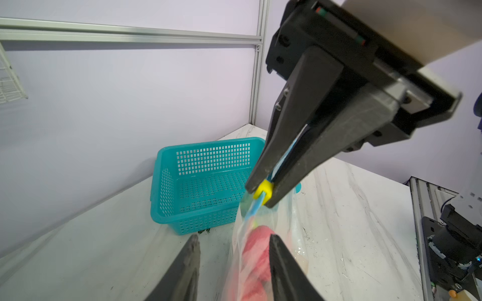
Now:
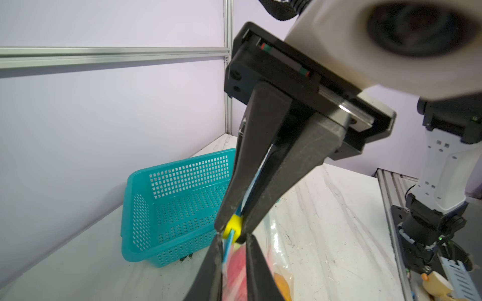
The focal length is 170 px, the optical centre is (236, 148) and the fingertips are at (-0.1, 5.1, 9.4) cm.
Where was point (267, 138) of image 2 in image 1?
[311, 105]
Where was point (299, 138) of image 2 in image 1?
[346, 108]
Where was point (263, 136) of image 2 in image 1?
[308, 102]
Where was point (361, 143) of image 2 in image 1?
[411, 126]
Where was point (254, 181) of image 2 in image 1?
[291, 148]
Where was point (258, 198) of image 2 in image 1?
[293, 165]
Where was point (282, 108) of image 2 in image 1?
[332, 75]
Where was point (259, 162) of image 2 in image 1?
[299, 128]
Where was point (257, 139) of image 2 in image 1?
[301, 105]
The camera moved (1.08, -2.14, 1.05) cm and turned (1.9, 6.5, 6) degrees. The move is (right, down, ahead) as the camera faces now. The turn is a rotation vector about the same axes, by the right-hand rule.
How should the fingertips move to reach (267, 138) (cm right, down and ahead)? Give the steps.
In image 1: (311, 105)
Lens distortion: small
With the camera's turn undone = (311, 105) rotated by (-1.9, -6.5, -6) degrees = (284, 106)
Disparity in y = 106 - 138 = -32 px
Pixels from centre = 106 - 148 = -42 px
Depth = (focal length × move down - pixels from centre × move ahead) / disparity = (170 × (-2.14) - (-42) × 1.05) / (-32) = (-363.8 - (-44.1)) / (-32) = -319.7 / (-32) = 10.0 cm
Right of the camera = (x - centre x) × depth / focal length = (267 - 236) × 10.0 / 170 = 1.8 cm
Down from the camera = (y - centre y) × depth / focal length = (138 - 148) × 10.0 / 170 = -0.6 cm
Offset = (right, down, depth) - fingertips = (1.8, -0.6, 10.0) - (-0.1, 5.1, 9.4) = (1.9, -5.7, 0.6) cm
Would closing now pinch that exact spot? no
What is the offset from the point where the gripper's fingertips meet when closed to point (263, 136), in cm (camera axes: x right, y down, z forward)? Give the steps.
In image 1: (308, 102)
Lens distortion: small
With the camera's turn undone = (308, 102) rotated by (-1.9, -6.5, -6) degrees = (281, 104)
Disparity in y = 104 - 136 = -32 px
Pixels from centre = 104 - 148 = -44 px
Depth = (focal length × move down - pixels from centre × move ahead) / disparity = (170 × (-2.14) - (-44) × 1.05) / (-32) = (-363.8 - (-46.2)) / (-32) = -317.6 / (-32) = 9.9 cm
Right of the camera = (x - centre x) × depth / focal length = (263 - 236) × 9.9 / 170 = 1.6 cm
Down from the camera = (y - centre y) × depth / focal length = (136 - 148) × 9.9 / 170 = -0.7 cm
Offset = (right, down, depth) - fingertips = (1.6, -0.7, 9.9) - (-0.1, 5.1, 9.4) = (1.7, -5.8, 0.5) cm
Would closing now pinch that exact spot? no
